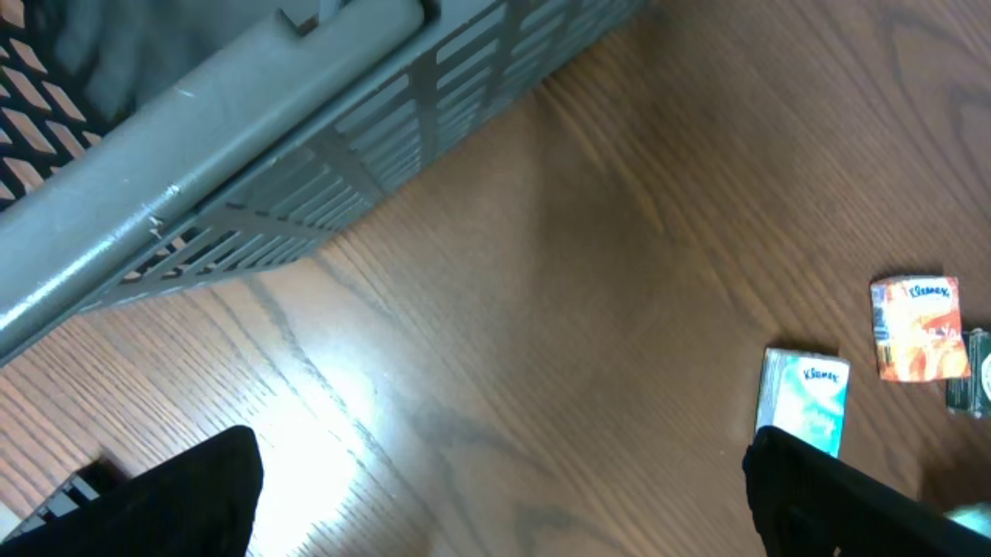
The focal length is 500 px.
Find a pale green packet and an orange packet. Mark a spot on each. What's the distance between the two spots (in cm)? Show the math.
Pale green packet: pixel (807, 378), depth ≈ 34.4 cm
Orange packet: pixel (917, 300), depth ≈ 35.5 cm
Difference across the image ≈ 10.1 cm
Depth difference = 35.5 - 34.4 = 1.1 cm
Distance = √(difference across the image² + depth difference²) = √(10.1² + 1.1²) = 10.2 cm
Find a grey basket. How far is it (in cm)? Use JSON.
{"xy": [259, 155], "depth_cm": 12.5}
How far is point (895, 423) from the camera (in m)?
0.382
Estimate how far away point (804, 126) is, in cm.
38.1
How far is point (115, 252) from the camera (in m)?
0.111
